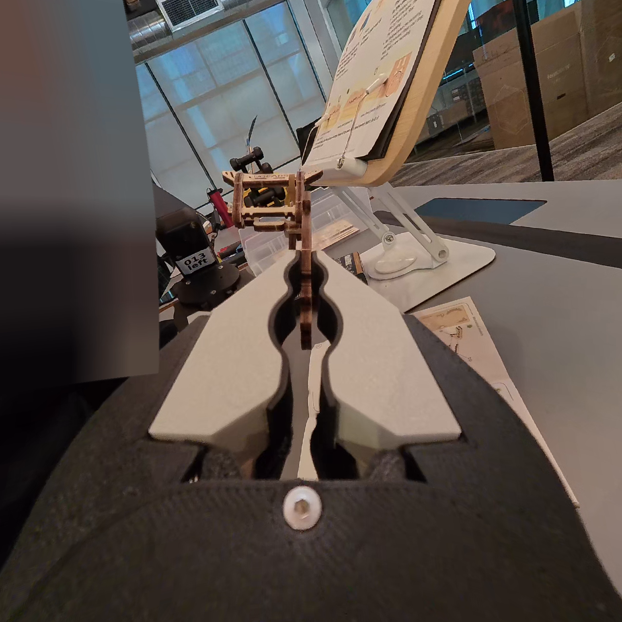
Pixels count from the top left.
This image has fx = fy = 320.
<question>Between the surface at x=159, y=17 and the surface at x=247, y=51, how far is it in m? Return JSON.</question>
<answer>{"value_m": 1.36}</answer>
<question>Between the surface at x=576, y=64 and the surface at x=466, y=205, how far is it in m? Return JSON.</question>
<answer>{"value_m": 3.38}</answer>
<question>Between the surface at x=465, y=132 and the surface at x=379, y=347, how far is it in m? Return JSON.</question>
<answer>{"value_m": 5.73}</answer>
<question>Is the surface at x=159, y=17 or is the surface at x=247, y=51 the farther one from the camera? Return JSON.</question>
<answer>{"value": "surface at x=247, y=51"}</answer>
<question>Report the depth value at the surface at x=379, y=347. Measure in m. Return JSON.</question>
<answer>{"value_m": 0.09}</answer>
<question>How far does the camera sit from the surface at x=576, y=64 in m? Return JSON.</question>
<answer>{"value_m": 2.58}</answer>
